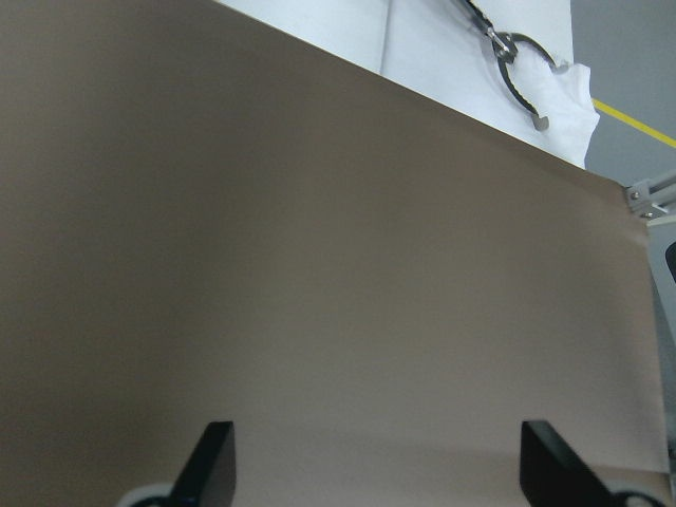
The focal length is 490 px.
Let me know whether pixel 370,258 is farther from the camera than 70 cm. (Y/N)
N

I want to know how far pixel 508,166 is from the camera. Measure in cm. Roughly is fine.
52 cm

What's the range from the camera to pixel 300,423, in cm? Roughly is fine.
33 cm

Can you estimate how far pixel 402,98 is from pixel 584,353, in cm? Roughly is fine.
30 cm

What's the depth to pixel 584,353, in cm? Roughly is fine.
47 cm

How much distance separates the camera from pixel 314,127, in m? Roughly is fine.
0.42 m

